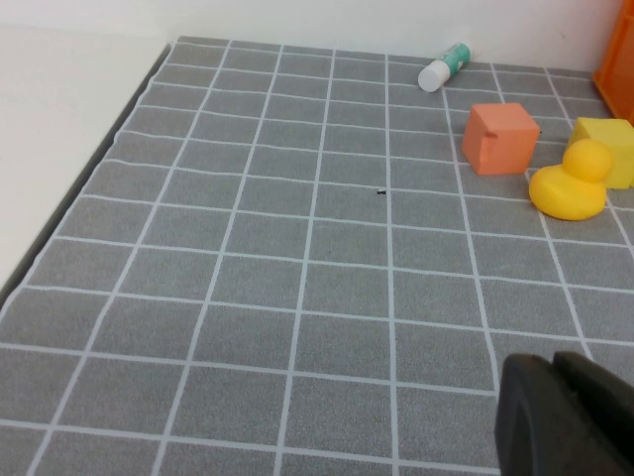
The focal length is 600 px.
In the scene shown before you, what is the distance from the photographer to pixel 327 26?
22.41 inches

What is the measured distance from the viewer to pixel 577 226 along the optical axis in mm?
385

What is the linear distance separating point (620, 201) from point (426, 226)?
0.14m

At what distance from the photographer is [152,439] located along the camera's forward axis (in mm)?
257

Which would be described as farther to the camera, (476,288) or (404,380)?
(476,288)

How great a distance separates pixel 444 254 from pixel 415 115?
17.4cm

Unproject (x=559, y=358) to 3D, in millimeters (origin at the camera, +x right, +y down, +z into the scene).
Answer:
(44, 20, 109)

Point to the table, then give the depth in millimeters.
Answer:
(298,298), 324 millimeters

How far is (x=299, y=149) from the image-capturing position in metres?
0.45

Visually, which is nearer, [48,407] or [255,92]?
[48,407]

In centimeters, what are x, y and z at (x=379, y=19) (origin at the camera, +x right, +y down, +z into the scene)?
(6.2, -21.0, 55.9)

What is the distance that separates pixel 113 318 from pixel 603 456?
271mm

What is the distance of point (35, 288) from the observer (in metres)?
0.32

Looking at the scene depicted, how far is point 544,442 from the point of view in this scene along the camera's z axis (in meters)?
0.08

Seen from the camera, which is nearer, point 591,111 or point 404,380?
point 404,380

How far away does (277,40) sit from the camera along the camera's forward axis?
58.4 cm

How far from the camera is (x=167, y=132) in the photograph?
455 mm
